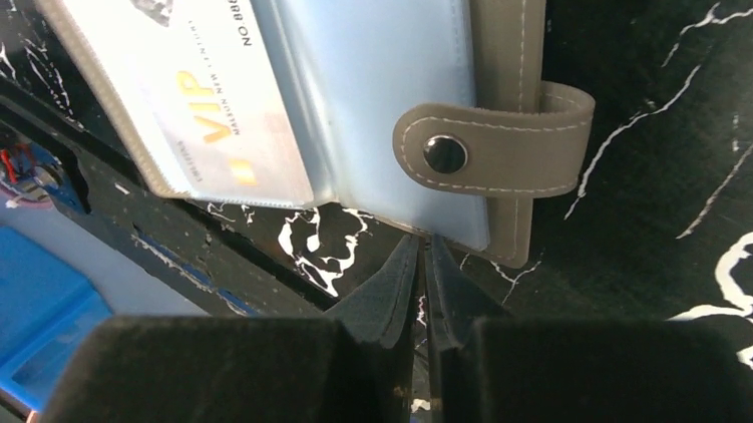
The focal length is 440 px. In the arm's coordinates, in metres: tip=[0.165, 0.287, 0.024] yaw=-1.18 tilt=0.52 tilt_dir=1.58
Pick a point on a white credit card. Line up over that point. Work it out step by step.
White credit card: pixel (145, 2)
Going straight down, the gripper lands at: (420, 242)
Offset right in the picture ≈ -0.078 m
Offset up in the picture ≈ 0.072 m
Picture right, in the arm's axes = (cos(yaw), sin(yaw)) = (cos(-1.18), sin(-1.18)) = (0.381, -0.925)
Picture up, in the arm's axes = (-sin(yaw), cos(yaw)) = (0.925, 0.381)
Move = offset right × picture right + offset up × picture up = -0.078 × (0.381, -0.925) + 0.072 × (0.925, 0.381) = (0.037, 0.100) m
New position = tip + move = (0.165, 0.287) + (0.037, 0.100) = (0.202, 0.387) m
Distance to move = √(0.037² + 0.100²) = 0.107 m
Lined up already (within 0.02 m)? 0.107 ≥ 0.02, so no
